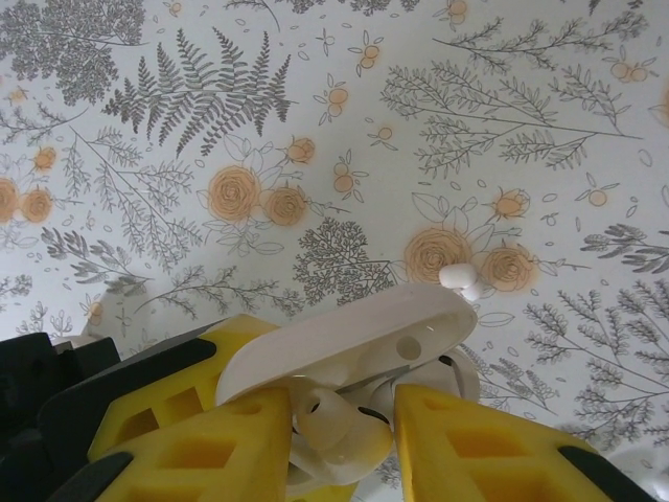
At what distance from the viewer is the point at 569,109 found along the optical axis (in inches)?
9.58

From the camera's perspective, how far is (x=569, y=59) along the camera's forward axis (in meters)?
0.246

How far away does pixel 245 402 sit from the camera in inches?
3.22

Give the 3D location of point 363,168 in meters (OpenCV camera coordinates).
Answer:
(0.017, -0.054, 0.269)

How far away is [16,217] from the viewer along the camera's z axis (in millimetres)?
334

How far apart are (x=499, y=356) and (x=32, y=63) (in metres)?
0.433

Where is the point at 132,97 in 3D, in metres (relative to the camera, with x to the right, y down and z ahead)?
(-0.161, -0.120, 0.318)

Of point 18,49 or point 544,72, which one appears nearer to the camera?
point 544,72

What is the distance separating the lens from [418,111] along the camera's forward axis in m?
0.264

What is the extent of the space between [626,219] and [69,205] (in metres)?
0.391

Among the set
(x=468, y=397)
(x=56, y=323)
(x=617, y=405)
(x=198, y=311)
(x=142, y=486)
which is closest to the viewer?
(x=142, y=486)

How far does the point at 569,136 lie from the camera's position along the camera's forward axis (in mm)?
242

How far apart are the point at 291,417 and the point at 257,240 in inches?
7.95

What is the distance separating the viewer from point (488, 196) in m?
0.249

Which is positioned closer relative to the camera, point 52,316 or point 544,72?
point 544,72

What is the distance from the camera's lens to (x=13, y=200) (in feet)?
1.105

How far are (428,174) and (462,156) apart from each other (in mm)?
24

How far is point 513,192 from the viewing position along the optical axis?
0.808 feet

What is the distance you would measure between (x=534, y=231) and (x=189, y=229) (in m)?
0.231

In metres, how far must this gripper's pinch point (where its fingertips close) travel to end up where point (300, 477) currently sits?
0.021

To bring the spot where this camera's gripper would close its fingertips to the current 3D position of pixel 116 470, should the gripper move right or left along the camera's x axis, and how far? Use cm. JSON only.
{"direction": "left", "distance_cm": 3.4}

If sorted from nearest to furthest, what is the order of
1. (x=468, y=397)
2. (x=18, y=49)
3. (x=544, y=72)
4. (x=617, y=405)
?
(x=468, y=397), (x=617, y=405), (x=544, y=72), (x=18, y=49)

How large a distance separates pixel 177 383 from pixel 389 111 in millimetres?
224

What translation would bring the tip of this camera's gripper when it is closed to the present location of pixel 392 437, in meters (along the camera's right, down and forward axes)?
(0.012, 0.008, 0.002)

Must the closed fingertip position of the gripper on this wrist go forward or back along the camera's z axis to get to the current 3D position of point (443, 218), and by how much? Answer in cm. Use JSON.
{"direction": "forward", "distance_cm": 16.1}

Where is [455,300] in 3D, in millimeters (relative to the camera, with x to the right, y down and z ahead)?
(26, 11, 90)

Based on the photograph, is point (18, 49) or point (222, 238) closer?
point (222, 238)
